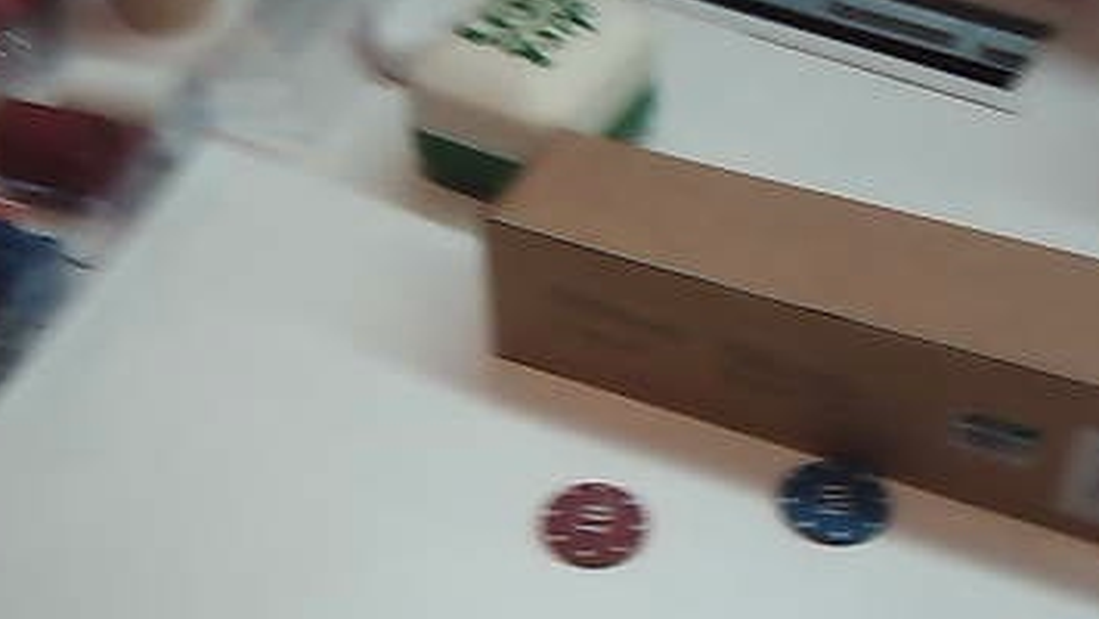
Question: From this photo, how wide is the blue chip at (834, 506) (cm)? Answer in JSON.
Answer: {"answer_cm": 3.8}

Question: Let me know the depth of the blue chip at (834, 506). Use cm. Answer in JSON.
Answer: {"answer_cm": 50.4}

